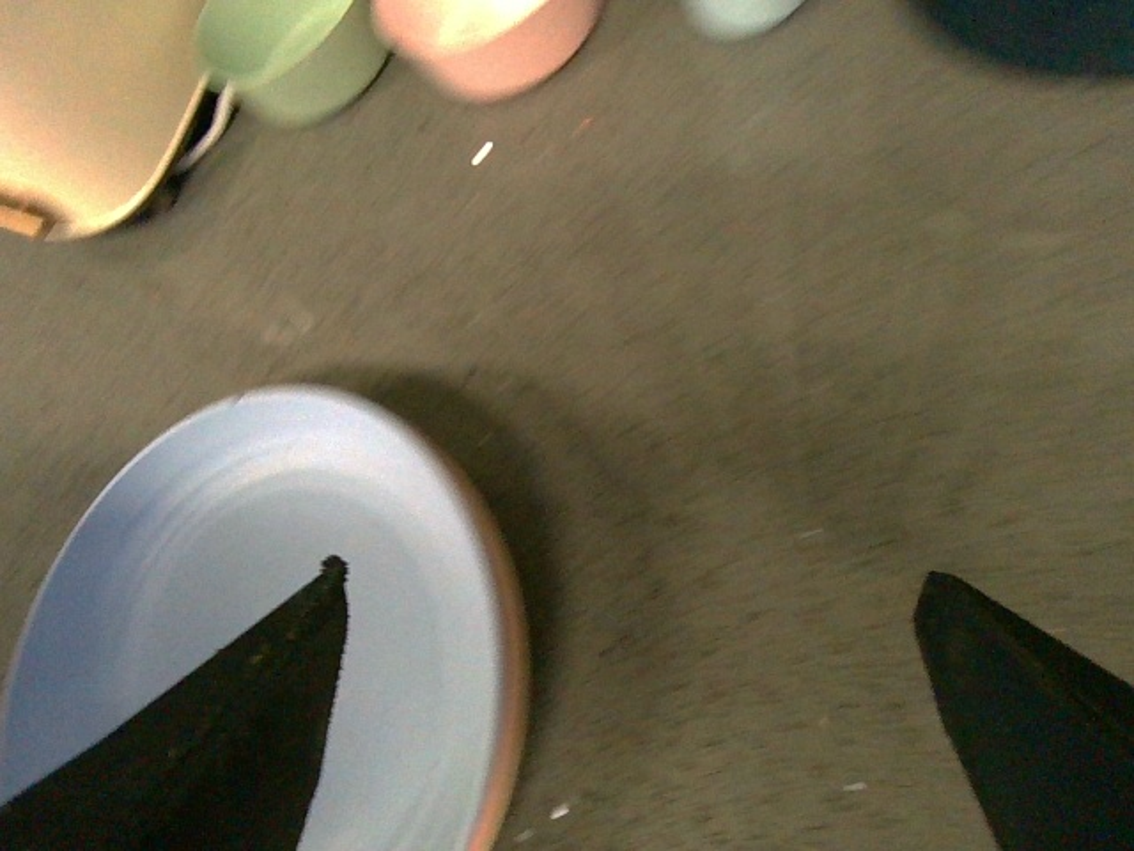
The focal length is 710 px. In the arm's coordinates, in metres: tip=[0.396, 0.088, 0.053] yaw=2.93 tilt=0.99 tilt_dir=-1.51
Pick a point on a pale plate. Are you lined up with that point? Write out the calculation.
Pale plate: at (222, 518)
Where the gripper would land if it went straight down: (756, 677)
Error right in the image: about -0.221 m
Error up in the image: about 0.068 m
Image right, in the arm's axes = (cos(yaw), sin(yaw)) = (cos(2.93), sin(2.93)) = (-0.978, 0.210)
Image up, in the arm's axes = (-sin(yaw), cos(yaw)) = (-0.210, -0.978)
Move = error right * image right + error up * image up = -0.221 * (-0.978, 0.210) + 0.068 * (-0.210, -0.978) = (0.202, -0.113) m
Goal = tip + move = (0.396, 0.088) + (0.202, -0.113) = (0.598, -0.025) m
Length of the move = sqrt(0.202^2 + (-0.113)^2) = 0.231 m
Lined up (within 0.02 m)? 0.231 >= 0.02, so no
